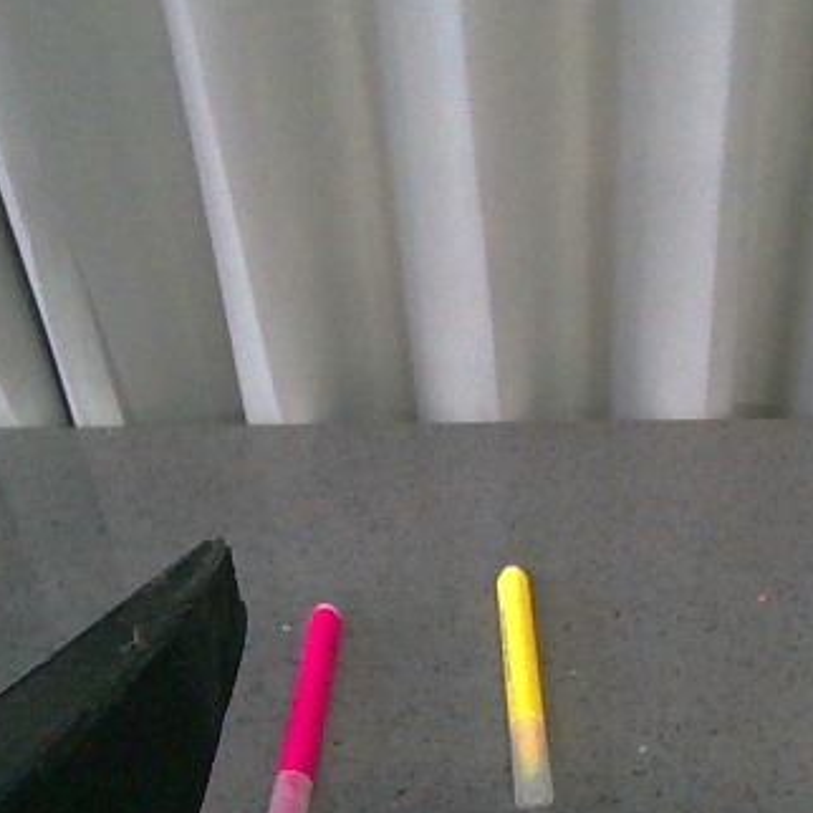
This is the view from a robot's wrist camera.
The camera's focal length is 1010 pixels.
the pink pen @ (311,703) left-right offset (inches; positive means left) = 4.6
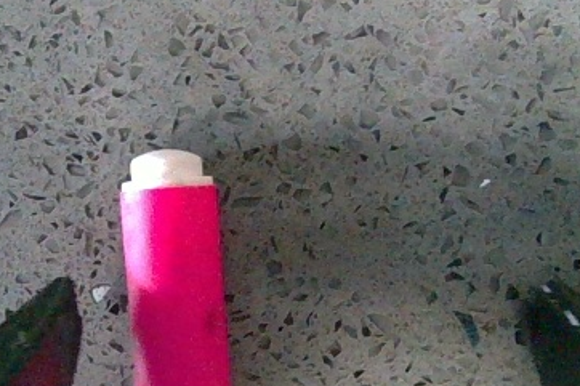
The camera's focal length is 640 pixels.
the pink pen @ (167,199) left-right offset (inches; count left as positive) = 0.7
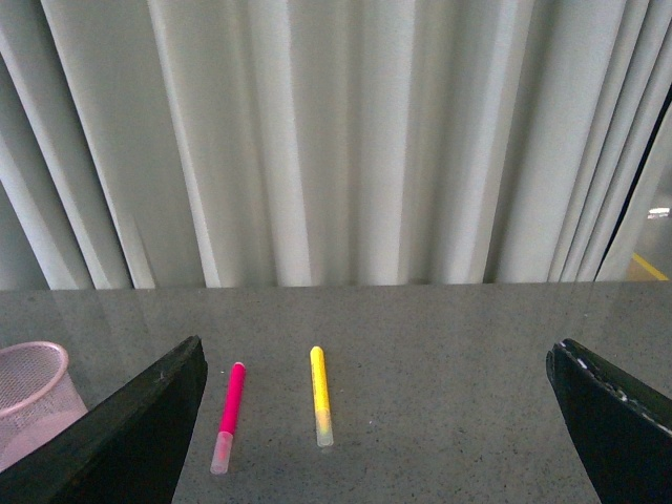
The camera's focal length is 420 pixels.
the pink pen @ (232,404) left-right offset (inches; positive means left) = 4.7
